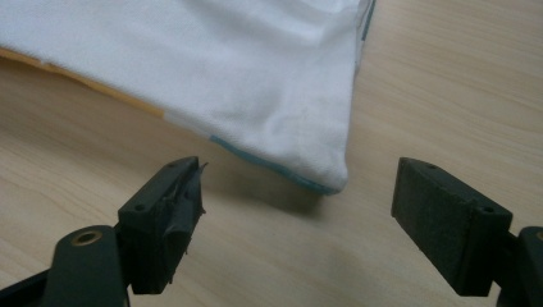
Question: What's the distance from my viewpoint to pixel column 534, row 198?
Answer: 15.1 centimetres

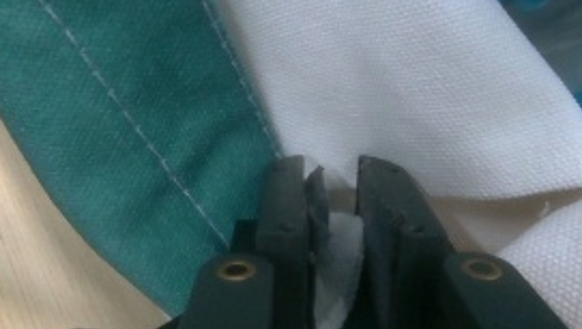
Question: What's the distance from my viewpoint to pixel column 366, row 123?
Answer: 10.7 centimetres

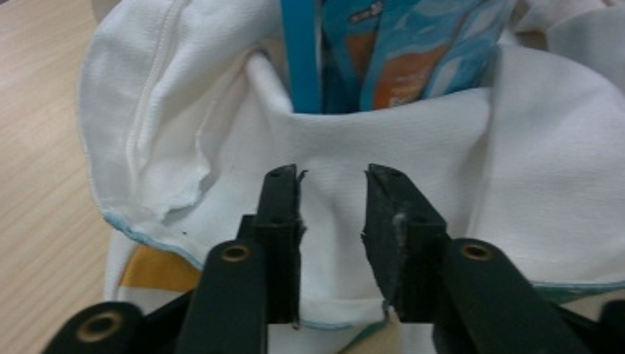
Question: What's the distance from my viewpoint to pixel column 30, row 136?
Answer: 23.2 centimetres

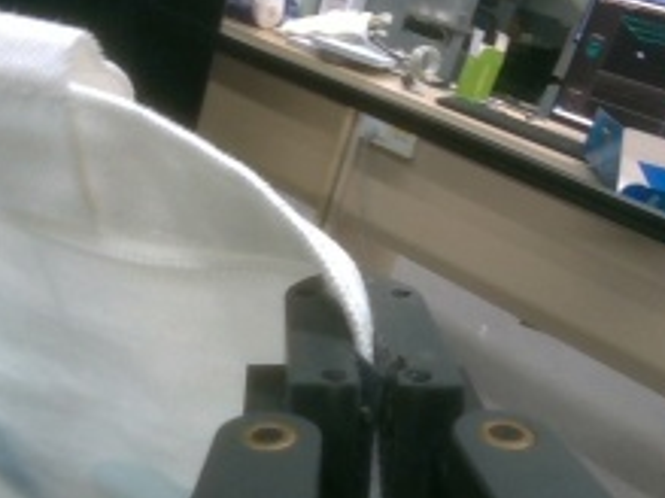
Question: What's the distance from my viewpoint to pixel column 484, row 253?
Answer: 174.7 centimetres

